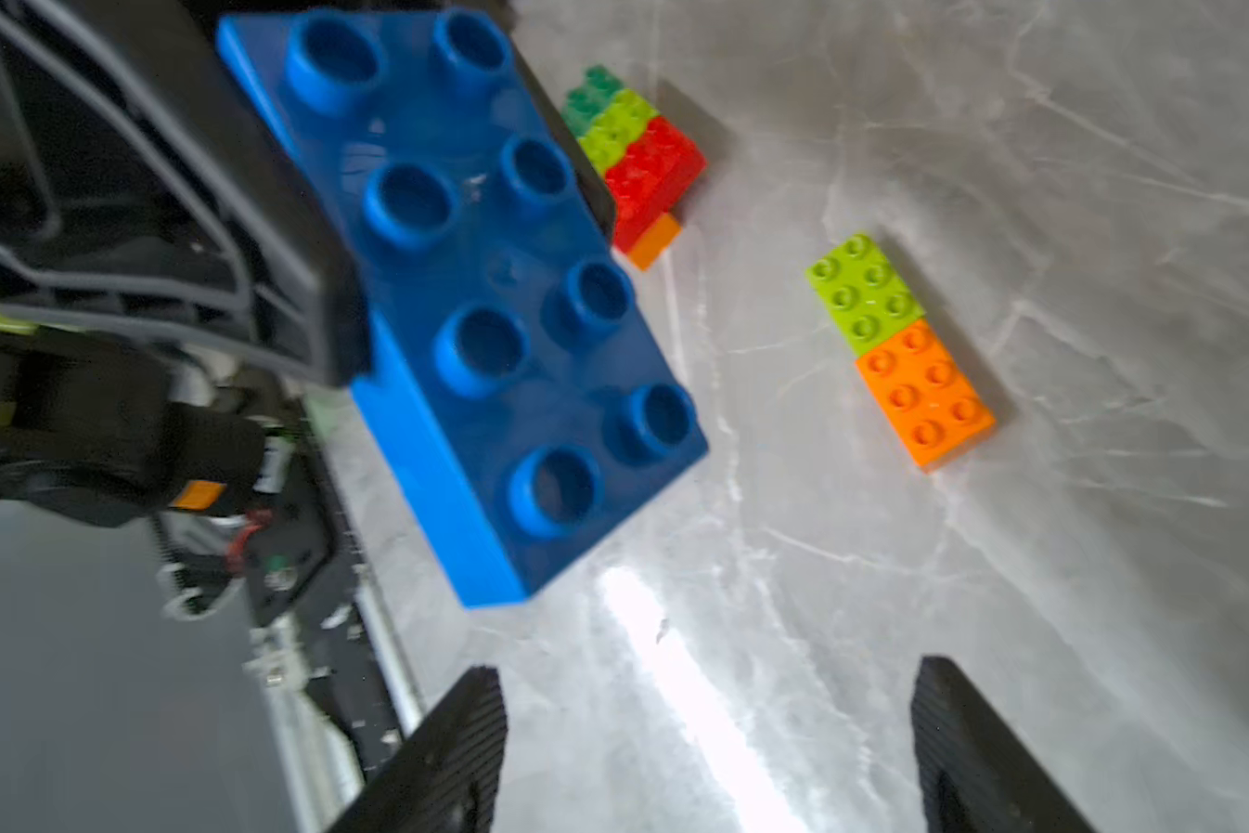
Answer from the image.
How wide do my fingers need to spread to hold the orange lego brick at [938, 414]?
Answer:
Probably around 0.031 m.
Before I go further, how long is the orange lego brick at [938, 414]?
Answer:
Around 0.049 m long.
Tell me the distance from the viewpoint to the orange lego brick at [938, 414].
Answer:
Somewhere near 0.239 m.
